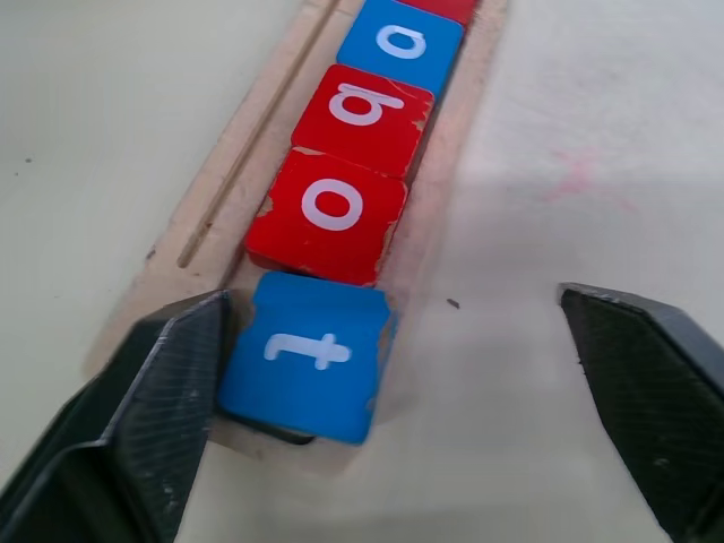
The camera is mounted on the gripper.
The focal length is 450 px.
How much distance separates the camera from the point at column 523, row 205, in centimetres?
11.9 cm.
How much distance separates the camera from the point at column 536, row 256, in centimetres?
11.4 cm.
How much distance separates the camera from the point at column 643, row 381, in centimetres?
7.2 cm.
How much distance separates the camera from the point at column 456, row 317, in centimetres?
10.6 cm.
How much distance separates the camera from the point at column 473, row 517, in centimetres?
9.0 cm.
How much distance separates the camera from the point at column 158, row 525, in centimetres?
6.3 cm.
